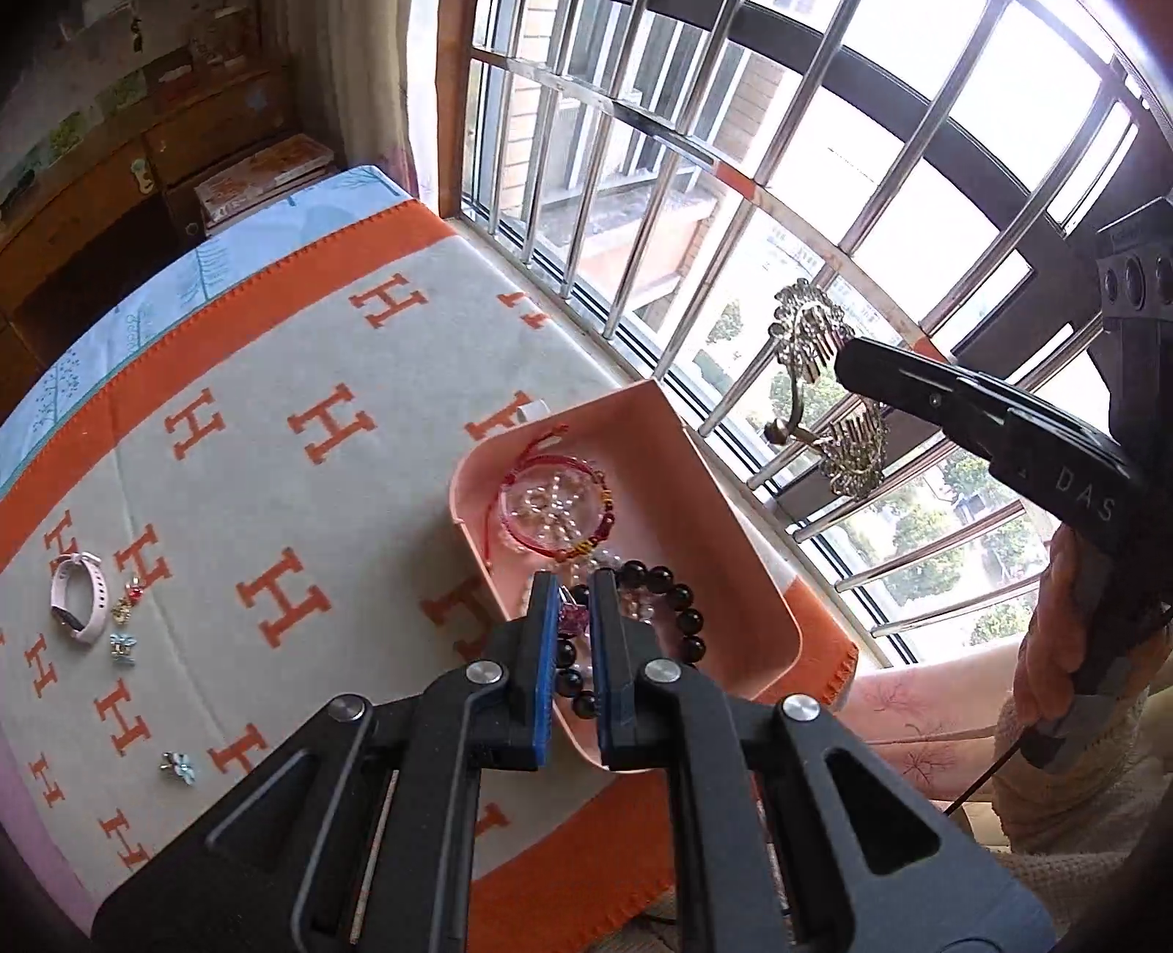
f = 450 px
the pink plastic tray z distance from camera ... 0.276 metres
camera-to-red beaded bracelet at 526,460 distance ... 0.267 metres
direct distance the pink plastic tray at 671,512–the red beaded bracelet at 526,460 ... 0.095 metres
